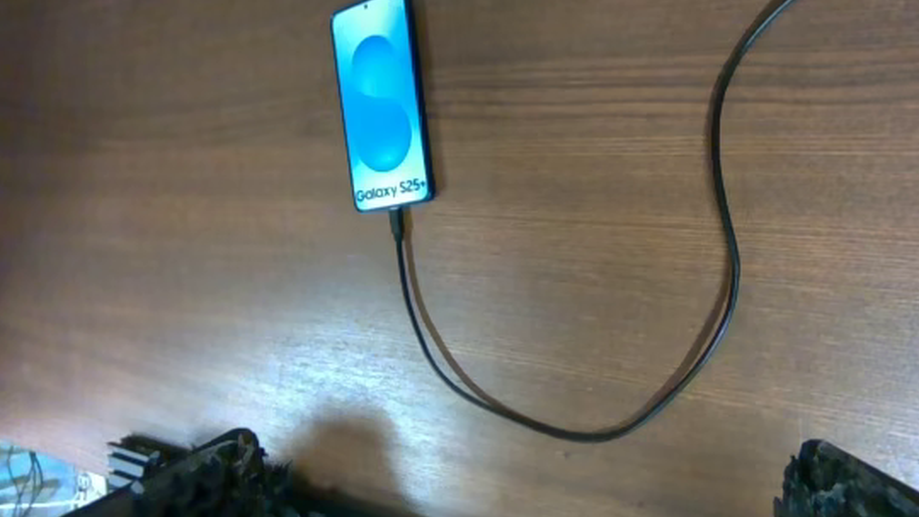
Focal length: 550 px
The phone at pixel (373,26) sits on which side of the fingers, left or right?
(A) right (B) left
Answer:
B
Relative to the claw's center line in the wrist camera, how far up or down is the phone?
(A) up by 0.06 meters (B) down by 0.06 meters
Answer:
A
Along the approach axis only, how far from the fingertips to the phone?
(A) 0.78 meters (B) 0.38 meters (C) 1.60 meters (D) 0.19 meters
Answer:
B
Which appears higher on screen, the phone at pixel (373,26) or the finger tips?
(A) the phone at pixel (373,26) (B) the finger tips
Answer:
A
